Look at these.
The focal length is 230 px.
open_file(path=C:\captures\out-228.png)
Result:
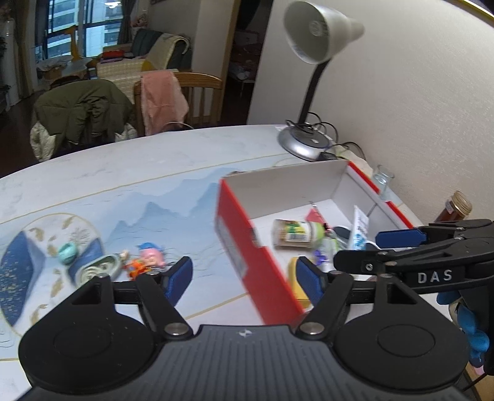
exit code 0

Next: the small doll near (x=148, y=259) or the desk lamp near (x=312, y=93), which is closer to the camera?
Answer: The small doll, by the look of it.
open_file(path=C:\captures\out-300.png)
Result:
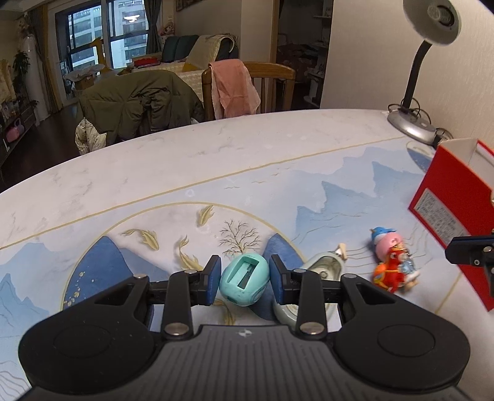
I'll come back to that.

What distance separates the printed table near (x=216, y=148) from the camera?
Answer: 36 centimeters, roughly.
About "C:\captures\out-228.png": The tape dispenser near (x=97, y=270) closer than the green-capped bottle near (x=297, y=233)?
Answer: yes
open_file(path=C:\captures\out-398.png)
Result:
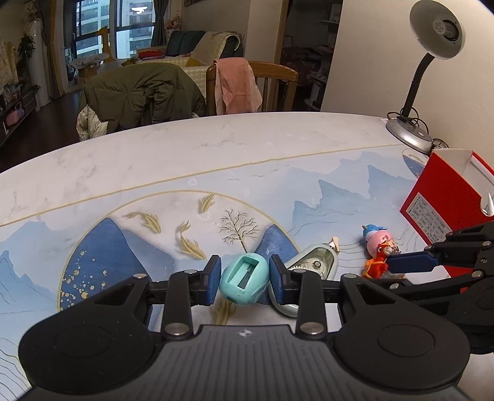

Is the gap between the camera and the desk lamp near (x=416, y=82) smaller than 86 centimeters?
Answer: yes
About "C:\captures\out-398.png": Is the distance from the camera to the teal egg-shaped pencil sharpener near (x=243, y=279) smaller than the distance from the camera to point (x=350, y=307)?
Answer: no
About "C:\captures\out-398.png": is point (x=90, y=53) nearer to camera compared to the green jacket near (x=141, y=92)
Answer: no
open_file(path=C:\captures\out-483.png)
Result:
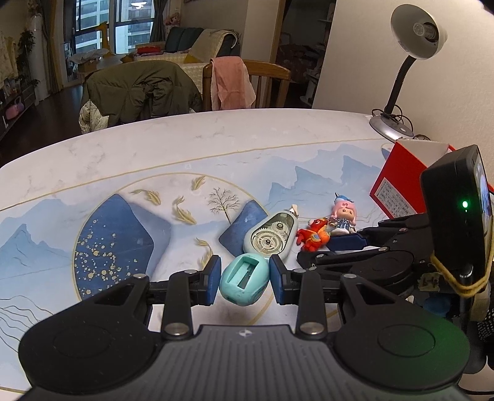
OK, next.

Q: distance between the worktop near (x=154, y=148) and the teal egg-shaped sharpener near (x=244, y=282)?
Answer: roughly 32 centimeters
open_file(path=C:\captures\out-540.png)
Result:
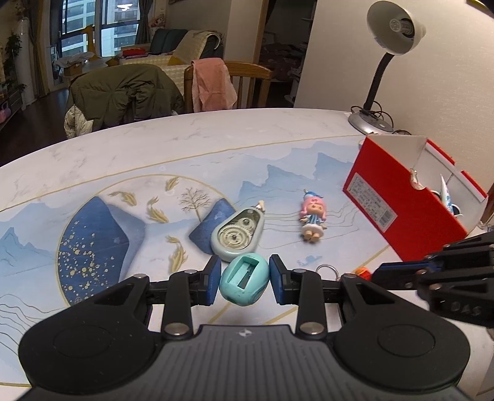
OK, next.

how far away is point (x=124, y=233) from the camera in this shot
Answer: It's roughly 26 centimeters from the lens.
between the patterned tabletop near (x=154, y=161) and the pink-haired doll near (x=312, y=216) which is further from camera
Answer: It's the patterned tabletop.
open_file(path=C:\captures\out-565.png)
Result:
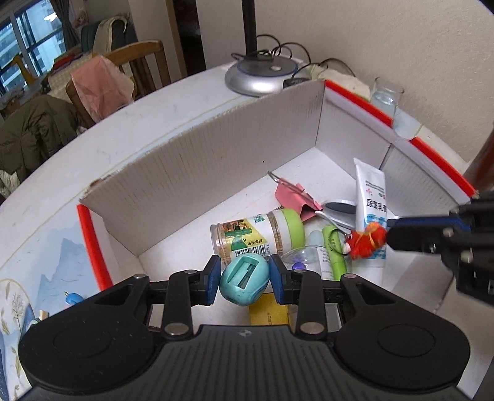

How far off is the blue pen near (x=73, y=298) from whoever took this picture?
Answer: Looks like 18 centimeters.
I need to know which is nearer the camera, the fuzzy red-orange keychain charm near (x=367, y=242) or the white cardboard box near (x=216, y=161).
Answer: That would be the fuzzy red-orange keychain charm.
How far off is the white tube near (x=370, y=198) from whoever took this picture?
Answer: That's 19 centimeters.
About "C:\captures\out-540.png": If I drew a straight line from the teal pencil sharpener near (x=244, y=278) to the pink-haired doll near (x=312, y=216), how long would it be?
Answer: That's roughly 17 centimeters.
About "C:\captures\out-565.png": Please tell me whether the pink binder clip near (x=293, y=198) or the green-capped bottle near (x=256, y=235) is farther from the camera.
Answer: The pink binder clip is further.
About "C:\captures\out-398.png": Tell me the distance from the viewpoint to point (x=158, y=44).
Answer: I'd say 338 centimeters.
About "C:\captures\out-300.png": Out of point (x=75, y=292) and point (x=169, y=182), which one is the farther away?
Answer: The more distant is point (x=169, y=182).
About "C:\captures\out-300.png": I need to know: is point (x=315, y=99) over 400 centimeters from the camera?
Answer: no
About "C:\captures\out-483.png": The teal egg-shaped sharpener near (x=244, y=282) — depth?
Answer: Approximately 14 centimeters.
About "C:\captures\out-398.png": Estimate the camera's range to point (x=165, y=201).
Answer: Estimated at 26 centimeters.
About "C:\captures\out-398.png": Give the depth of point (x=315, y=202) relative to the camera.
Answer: 29 centimeters.
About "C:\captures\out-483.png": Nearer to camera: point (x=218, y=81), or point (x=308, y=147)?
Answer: It looks like point (x=308, y=147) is nearer.
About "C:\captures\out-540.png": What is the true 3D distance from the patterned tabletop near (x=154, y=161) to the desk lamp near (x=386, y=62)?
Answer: Roughly 69 centimeters.
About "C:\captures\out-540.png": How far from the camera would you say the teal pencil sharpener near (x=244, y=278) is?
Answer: Estimated at 14 centimeters.
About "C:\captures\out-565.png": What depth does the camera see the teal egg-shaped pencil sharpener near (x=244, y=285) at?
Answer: Looks like 13 centimeters.
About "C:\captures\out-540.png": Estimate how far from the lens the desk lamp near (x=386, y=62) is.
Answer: I'd say 49 centimeters.
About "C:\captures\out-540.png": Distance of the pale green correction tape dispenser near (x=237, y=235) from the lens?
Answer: That's 26 centimeters.
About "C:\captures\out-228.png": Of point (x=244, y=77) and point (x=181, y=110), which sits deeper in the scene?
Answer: I think point (x=244, y=77).
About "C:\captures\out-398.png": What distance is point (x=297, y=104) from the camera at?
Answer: Looks like 290 centimeters.
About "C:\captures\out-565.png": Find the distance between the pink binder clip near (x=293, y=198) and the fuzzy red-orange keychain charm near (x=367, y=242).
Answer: Close to 9 centimeters.
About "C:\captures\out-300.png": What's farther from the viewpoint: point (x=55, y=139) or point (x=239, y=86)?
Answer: That would be point (x=55, y=139).
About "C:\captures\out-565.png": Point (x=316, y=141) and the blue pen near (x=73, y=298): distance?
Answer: It's about 36 centimeters.
